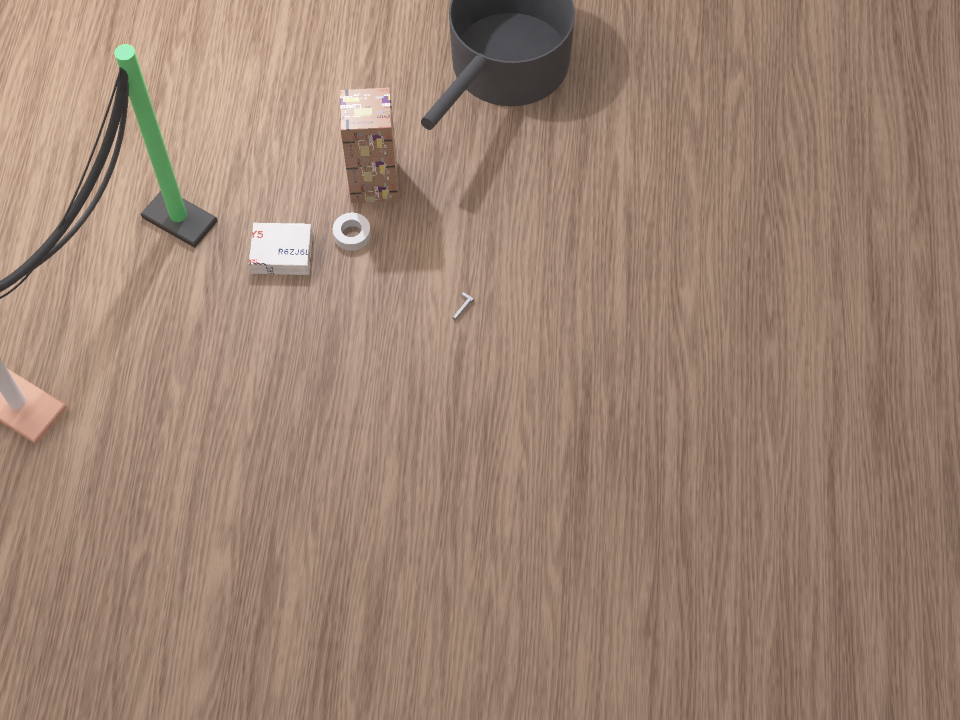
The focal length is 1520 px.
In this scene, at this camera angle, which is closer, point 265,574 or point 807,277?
point 265,574

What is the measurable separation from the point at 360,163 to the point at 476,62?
252 mm

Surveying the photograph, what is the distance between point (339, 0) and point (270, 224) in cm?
47.5

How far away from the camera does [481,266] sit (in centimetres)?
232.4

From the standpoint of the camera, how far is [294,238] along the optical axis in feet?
7.595

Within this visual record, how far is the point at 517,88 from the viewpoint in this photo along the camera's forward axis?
2.421 meters

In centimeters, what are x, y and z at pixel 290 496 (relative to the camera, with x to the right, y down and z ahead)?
(-26.8, 19.3, 215.0)

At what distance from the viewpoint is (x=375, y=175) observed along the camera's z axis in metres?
2.315

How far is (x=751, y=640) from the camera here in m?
2.050

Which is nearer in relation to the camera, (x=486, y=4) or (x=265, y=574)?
(x=265, y=574)

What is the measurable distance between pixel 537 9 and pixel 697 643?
1.094 meters

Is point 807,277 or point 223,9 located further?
point 223,9

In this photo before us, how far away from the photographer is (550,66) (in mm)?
2404

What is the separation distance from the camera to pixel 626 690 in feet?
6.625

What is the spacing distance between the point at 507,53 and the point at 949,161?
2.401 ft

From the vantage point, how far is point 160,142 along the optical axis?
7.126 ft

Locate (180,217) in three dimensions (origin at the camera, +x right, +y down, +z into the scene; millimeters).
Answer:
(-461, -219, 2337)

